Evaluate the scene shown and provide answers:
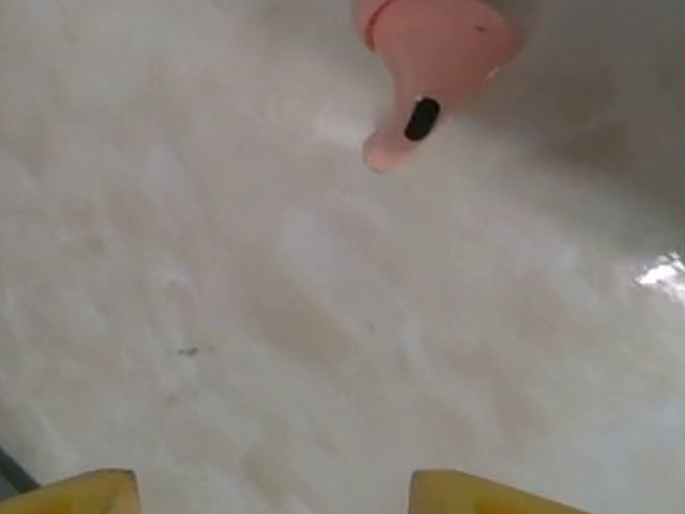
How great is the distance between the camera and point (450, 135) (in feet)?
0.43

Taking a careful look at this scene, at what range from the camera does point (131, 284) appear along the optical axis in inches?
7.60

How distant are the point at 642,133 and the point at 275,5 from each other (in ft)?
0.20

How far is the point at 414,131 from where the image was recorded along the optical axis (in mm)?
120

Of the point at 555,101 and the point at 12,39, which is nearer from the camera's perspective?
the point at 555,101

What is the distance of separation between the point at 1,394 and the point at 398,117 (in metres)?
0.17

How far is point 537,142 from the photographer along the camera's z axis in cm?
12.5

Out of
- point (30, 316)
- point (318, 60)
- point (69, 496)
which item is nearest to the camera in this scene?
point (69, 496)

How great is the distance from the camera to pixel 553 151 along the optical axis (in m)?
0.12

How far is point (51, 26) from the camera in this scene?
0.18 m

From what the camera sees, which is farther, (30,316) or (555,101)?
(30,316)

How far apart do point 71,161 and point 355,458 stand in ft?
0.29

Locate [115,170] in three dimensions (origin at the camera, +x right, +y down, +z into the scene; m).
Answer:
(-0.048, -0.018, 0.184)

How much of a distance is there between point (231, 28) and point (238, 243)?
4.0 centimetres

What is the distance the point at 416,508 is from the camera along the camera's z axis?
9.1 cm

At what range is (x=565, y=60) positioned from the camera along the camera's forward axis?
11.8cm

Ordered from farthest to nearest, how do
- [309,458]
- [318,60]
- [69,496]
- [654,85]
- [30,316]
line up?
1. [30,316]
2. [309,458]
3. [318,60]
4. [654,85]
5. [69,496]

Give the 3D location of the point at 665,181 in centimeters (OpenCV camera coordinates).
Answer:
(4.0, -1.0, 11.6)

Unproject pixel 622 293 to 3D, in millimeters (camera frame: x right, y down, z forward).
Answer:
(37, 5, 125)

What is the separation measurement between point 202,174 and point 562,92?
7.4 cm

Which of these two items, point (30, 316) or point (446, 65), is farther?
point (30, 316)

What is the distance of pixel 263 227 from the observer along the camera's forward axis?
163 millimetres
